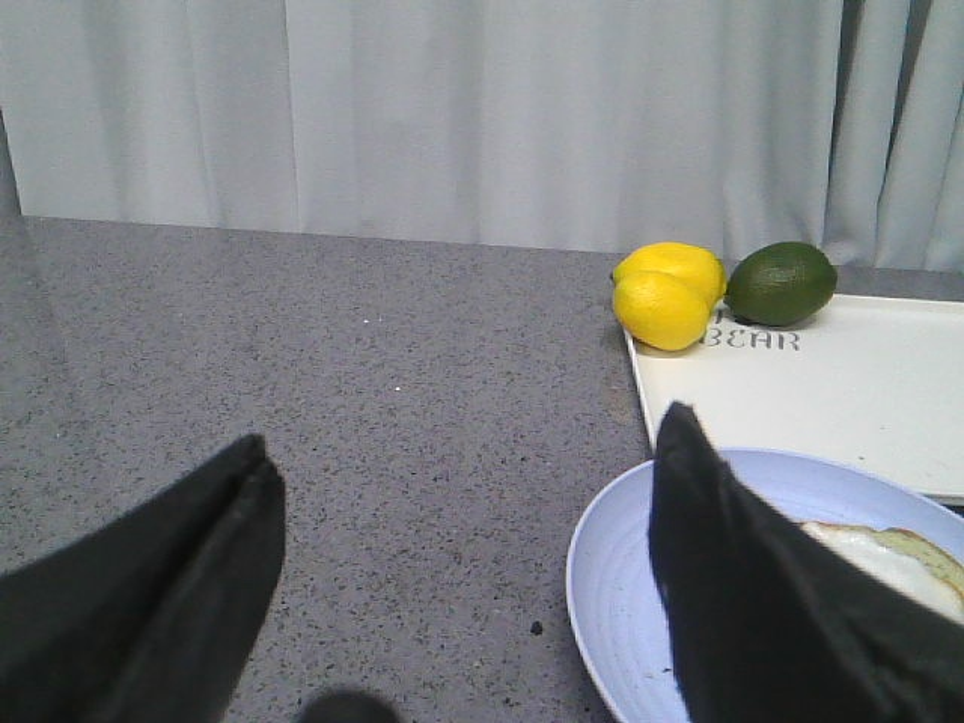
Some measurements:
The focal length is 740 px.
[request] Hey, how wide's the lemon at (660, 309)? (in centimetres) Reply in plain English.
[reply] The width of the lemon at (660, 309) is 7.4 centimetres.
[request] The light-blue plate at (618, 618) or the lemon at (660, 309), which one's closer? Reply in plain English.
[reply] In the comparison between the lemon at (660, 309) and the light-blue plate at (618, 618), the closer to the camera is the light-blue plate.
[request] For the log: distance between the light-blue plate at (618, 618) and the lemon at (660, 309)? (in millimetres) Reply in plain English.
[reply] The actual distance between the light-blue plate at (618, 618) and the lemon at (660, 309) is close to 257 millimetres.
